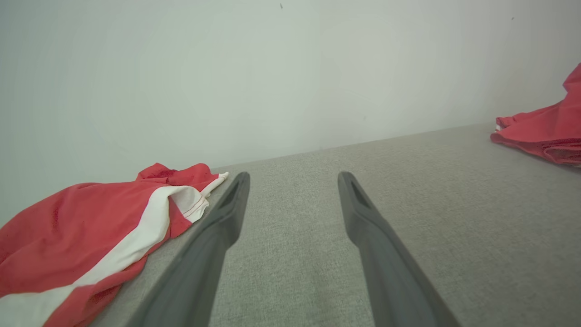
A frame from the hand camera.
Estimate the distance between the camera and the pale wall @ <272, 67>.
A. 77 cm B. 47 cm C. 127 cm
B
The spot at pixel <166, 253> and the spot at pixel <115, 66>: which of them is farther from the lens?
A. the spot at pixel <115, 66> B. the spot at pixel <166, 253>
A
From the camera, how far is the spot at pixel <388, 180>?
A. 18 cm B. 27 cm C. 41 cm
B
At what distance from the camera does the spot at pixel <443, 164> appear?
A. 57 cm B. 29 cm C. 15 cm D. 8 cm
B
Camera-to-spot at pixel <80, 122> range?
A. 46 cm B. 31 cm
A
